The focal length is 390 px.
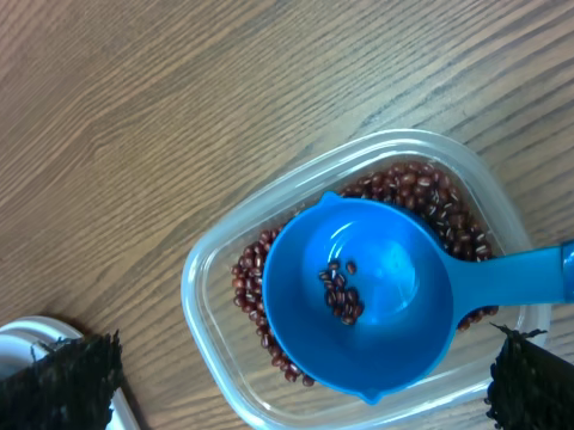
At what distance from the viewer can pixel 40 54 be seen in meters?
0.31

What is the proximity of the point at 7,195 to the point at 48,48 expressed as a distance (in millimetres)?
131

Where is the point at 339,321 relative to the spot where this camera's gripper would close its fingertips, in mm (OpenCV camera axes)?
(23, 25, 118)

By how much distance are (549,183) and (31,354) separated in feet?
1.20

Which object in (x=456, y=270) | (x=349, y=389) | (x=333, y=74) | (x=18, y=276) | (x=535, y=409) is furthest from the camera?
(x=18, y=276)

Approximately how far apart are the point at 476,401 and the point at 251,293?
0.489 ft

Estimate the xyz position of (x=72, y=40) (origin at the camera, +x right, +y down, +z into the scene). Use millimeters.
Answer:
(-161, -132, 300)

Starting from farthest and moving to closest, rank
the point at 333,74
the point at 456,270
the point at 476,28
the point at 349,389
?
the point at 333,74
the point at 476,28
the point at 349,389
the point at 456,270

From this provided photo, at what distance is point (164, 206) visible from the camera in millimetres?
288

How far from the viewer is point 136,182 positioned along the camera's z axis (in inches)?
11.59

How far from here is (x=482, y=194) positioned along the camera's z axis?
0.470ft

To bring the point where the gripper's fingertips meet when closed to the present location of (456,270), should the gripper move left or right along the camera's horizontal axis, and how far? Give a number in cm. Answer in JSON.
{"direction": "right", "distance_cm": 6.0}

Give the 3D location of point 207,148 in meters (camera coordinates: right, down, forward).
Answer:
(-0.054, -0.045, 0.268)

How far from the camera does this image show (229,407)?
28.9cm

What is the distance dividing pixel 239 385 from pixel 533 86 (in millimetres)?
217

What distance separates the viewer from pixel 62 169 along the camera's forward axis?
32.0 cm

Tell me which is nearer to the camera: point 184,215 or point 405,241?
point 405,241

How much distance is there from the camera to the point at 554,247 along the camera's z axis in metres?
0.13

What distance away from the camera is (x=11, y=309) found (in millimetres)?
365

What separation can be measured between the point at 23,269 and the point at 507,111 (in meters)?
0.39

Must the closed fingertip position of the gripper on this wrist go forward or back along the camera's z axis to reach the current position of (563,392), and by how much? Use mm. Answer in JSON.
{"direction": "back", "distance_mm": 26}

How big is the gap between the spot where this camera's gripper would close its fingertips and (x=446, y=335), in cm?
8.3

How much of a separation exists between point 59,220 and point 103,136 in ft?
0.28

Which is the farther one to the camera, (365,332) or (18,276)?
(18,276)

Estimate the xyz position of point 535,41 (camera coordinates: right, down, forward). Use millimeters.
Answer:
(128, -90, 190)

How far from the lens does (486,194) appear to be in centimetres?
14.2
